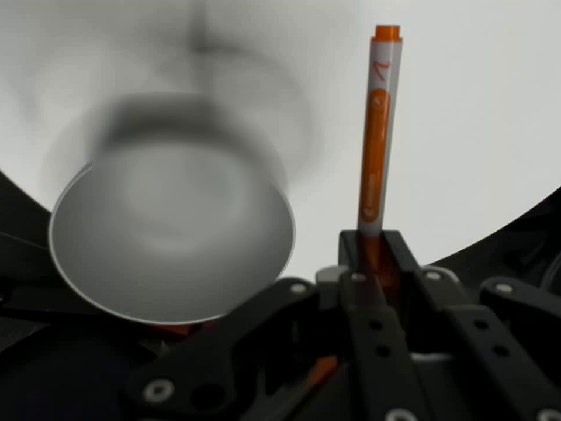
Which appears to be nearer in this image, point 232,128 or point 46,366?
point 232,128

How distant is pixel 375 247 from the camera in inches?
6.25

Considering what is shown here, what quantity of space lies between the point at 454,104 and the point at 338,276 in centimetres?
28.7

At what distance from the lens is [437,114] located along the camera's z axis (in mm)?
370

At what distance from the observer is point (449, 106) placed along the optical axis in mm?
367

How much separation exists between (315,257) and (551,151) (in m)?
0.257

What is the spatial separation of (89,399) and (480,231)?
811mm

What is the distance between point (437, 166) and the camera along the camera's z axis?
404 mm

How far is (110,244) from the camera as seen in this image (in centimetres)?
35.2

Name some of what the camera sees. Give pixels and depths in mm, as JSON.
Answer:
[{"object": "round smooth grey bowl", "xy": [171, 275], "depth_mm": 375}, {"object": "slim orange-and-white pen", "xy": [376, 140], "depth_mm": 144}, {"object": "round white table", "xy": [498, 146], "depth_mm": 402}]

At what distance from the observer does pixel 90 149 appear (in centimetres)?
33.3

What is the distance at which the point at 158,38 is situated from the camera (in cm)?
29.3

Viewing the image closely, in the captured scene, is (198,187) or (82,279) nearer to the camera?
(82,279)

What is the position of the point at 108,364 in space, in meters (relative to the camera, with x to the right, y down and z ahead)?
(-0.366, 0.329, 0.924)

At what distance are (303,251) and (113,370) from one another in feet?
2.218

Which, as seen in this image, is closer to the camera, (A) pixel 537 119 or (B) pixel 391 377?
(B) pixel 391 377

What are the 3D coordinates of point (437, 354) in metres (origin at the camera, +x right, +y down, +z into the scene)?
(0.037, 0.034, 0.099)

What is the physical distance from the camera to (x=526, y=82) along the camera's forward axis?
366 millimetres
